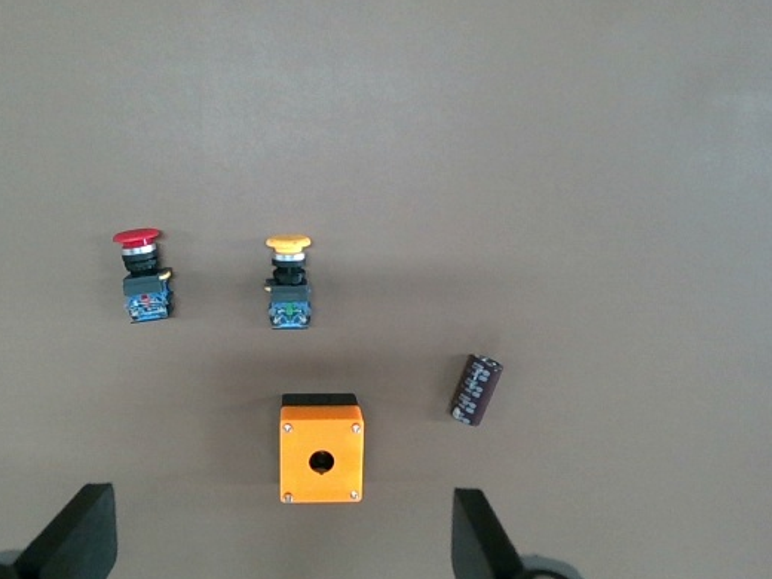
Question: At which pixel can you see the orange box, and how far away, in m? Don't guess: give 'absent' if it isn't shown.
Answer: x=321, y=447, 0.492 m

